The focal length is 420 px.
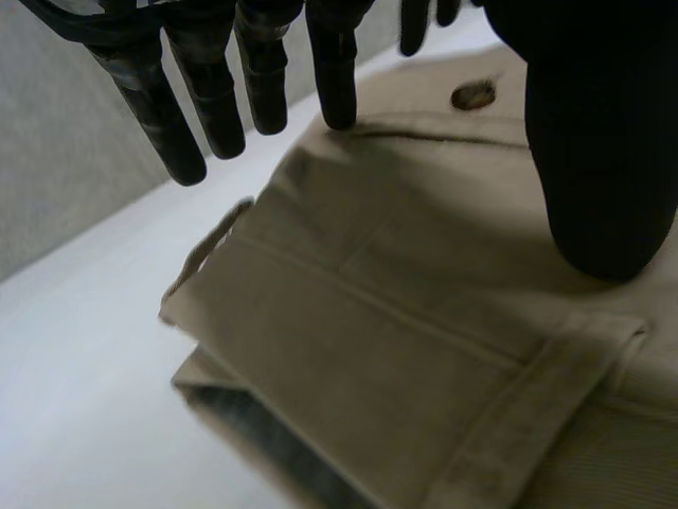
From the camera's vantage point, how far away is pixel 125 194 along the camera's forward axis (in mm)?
586

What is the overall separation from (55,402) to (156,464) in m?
0.105

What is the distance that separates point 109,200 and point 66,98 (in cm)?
13.7

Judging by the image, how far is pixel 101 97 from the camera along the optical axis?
541mm

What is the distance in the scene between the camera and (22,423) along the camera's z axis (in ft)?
0.820

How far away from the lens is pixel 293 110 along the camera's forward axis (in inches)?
25.28

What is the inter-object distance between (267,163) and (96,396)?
286 mm

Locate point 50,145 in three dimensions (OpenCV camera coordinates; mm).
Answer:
(-369, -143, 525)

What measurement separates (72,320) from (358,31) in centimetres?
63.6

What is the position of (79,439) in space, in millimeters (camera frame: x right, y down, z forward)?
(-144, 100, 228)

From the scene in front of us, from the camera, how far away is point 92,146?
21.66 inches

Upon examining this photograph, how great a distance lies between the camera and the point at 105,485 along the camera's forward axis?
200 millimetres

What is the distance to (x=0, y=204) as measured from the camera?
51.3cm

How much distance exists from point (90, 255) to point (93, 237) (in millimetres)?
76

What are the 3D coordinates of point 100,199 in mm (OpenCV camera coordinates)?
(-332, -80, 571)

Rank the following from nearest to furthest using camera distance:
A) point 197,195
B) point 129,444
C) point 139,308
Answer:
point 129,444 < point 139,308 < point 197,195

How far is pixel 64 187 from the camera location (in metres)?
0.544

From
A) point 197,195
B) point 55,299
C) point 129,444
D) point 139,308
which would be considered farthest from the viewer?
point 197,195

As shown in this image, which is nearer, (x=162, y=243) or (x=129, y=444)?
(x=129, y=444)

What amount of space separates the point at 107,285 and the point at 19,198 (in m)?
0.275

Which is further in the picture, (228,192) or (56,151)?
(56,151)

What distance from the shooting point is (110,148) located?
0.562 meters

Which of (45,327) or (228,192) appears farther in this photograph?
(228,192)
